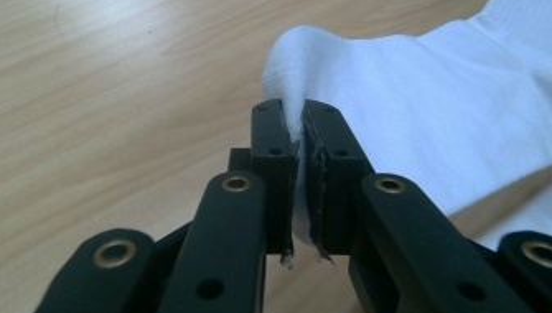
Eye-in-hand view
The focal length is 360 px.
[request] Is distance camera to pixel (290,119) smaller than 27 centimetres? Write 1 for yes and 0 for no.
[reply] 1
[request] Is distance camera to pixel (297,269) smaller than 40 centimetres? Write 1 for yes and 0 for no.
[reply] 1
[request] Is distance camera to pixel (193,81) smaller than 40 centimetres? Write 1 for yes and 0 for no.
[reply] 1
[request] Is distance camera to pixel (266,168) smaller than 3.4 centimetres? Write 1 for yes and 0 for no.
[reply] 0
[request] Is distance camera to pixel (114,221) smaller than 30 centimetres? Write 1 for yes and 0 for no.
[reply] 1
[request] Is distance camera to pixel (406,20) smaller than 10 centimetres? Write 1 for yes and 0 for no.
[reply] 0
